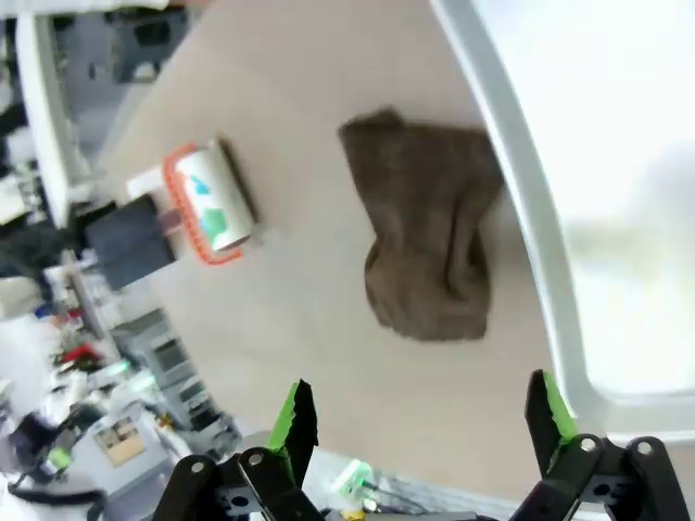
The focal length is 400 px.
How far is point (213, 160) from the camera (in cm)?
38.3
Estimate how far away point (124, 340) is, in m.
2.03
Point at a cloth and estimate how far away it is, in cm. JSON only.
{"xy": [429, 232], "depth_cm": 25.2}
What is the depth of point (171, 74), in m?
0.42
